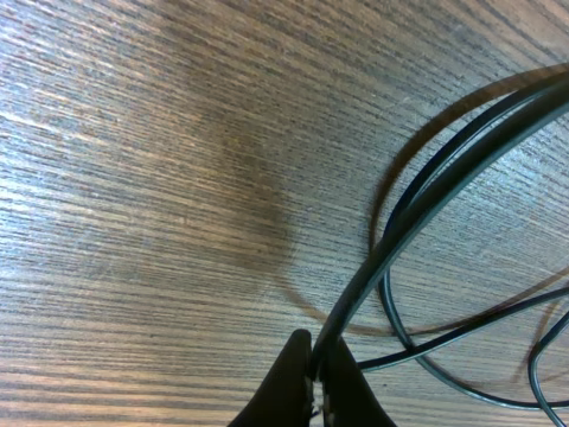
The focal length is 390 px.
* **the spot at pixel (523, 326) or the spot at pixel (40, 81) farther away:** The spot at pixel (523, 326).
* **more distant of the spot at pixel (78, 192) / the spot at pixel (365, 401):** The spot at pixel (78, 192).
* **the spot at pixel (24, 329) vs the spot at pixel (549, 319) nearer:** The spot at pixel (24, 329).
